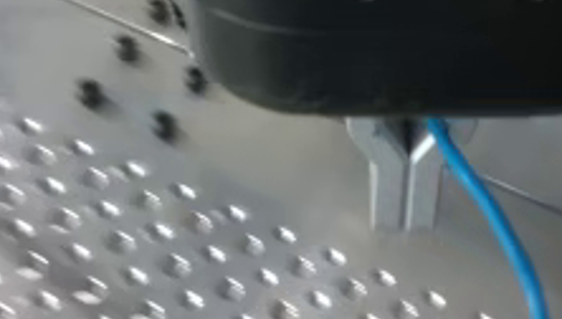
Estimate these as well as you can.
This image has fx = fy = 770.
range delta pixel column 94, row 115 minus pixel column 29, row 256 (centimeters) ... 4.3
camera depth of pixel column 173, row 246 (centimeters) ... 27.4
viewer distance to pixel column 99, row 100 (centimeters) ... 30.8
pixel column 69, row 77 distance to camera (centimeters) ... 31.3
